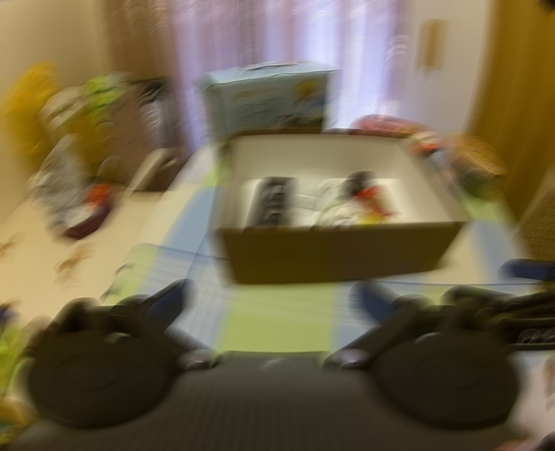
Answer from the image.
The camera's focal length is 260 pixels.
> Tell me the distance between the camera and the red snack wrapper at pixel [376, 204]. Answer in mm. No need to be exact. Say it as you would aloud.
Four hundred twenty-seven millimetres
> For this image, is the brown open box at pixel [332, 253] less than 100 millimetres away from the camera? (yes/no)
No
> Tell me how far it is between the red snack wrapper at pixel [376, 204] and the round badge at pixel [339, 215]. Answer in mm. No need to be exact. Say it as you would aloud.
Eighty millimetres
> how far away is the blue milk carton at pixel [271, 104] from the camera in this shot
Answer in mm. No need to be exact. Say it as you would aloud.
Four hundred seventy-seven millimetres
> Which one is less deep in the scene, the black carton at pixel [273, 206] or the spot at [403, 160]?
The black carton at pixel [273, 206]
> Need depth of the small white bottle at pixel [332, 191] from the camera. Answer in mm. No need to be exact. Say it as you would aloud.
Four hundred ninety-three millimetres
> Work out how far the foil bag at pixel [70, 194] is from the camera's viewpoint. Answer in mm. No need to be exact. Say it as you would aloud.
Eight hundred one millimetres
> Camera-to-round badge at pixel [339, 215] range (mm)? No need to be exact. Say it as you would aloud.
Four hundred four millimetres
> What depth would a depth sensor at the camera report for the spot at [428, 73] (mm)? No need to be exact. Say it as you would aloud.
Seven hundred seventy-five millimetres
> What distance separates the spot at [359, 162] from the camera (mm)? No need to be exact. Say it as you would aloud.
Four hundred eighty-eight millimetres
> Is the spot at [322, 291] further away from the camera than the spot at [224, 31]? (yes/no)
No
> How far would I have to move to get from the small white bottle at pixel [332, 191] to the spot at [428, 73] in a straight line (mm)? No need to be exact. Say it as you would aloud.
Seven hundred eighty-eight millimetres
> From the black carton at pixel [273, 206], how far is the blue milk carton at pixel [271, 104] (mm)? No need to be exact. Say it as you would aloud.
Two hundred forty-three millimetres
